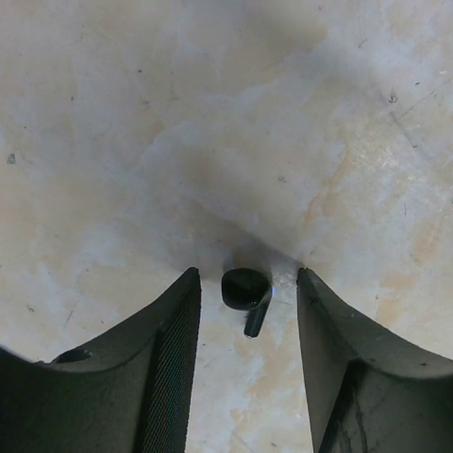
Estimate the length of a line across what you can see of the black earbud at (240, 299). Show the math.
Real size ≈ 1.8 cm
Edge pixels: (222, 293), (267, 308)
Apparent size = sqrt((267 - 222)^2 + (308 - 293)^2) = 47 px
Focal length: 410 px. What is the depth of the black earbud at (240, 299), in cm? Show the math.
Distance from the camera = focal length * real size / apparent size = 410 * 1.8 / 47 = 15.7 cm
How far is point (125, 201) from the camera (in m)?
0.144
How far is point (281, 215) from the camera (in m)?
0.142
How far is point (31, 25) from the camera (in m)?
0.123
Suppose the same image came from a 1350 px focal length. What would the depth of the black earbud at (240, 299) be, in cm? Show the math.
Distance from the camera = focal length * real size / apparent size = 1350 * 1.8 / 47 = 51.7 cm
